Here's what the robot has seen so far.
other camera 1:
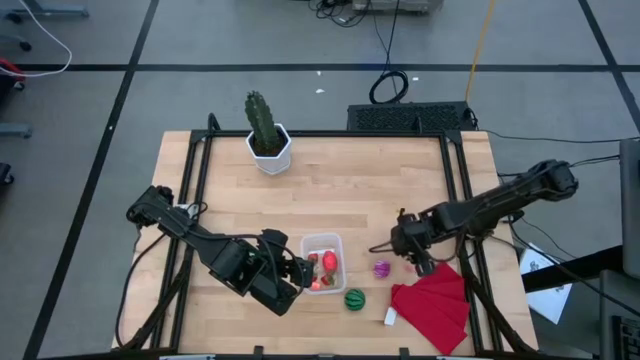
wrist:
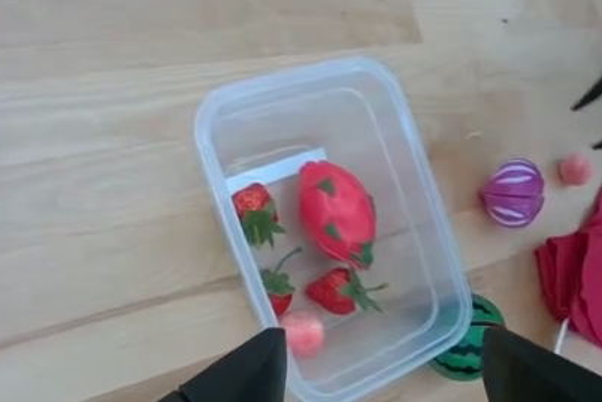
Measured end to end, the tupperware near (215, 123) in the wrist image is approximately 17.4 centimeters.
